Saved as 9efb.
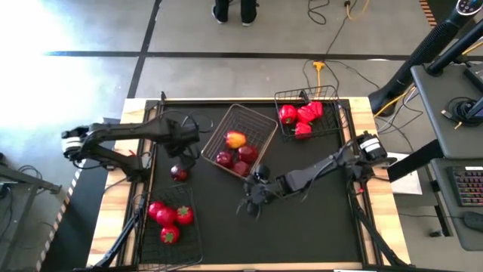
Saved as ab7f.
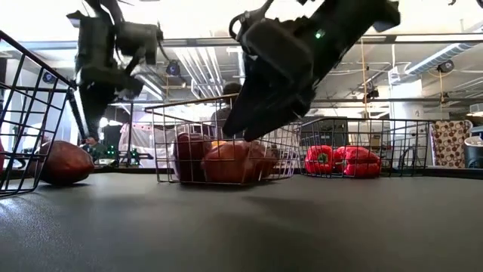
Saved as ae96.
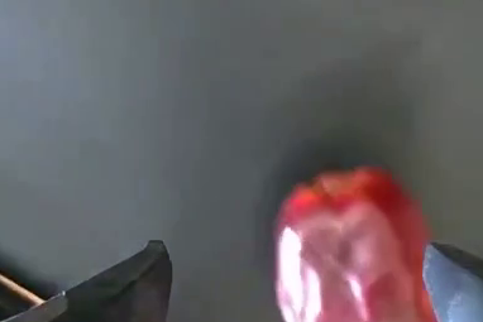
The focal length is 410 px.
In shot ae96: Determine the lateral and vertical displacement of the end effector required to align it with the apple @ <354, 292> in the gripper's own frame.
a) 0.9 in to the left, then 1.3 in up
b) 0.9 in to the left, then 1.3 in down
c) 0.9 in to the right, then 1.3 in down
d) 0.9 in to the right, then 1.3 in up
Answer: c) 0.9 in to the right, then 1.3 in down
